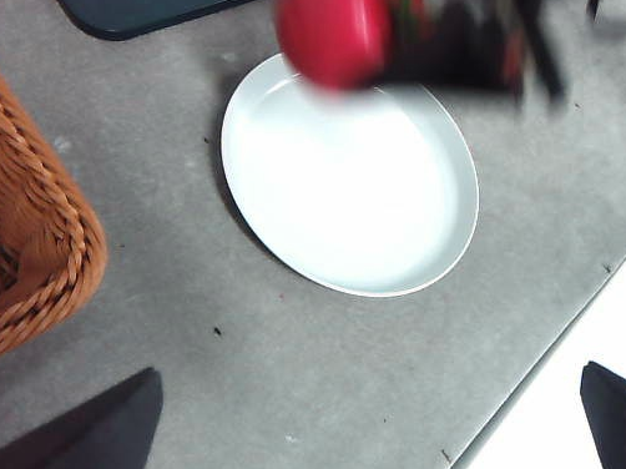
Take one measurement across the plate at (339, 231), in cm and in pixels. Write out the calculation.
Actual span ~ 18.4 cm
Edges: (221, 150), (476, 215)
Apparent span = sqrt((476 - 221)**2 + (215 - 150)**2) = 263 px
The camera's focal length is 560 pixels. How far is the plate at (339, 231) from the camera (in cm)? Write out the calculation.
Depth = focal length * actual span / apparent span = 560 * 18.4 / 263 = 39.2 cm
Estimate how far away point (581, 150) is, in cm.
51.6
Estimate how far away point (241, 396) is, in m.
0.316
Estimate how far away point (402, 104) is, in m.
0.433
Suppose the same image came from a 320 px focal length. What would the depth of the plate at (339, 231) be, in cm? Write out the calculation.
Depth = focal length * actual span / apparent span = 320 * 18.4 / 263 = 22.4 cm
